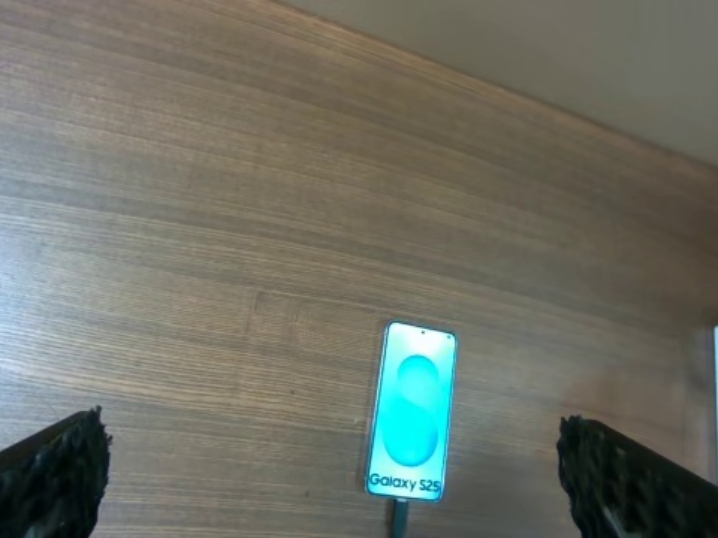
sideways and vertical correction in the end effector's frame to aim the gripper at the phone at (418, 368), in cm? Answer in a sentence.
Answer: It's 6.6 cm to the right and 19.5 cm down.
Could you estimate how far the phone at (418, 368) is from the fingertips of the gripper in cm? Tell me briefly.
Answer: roughly 34.6 cm
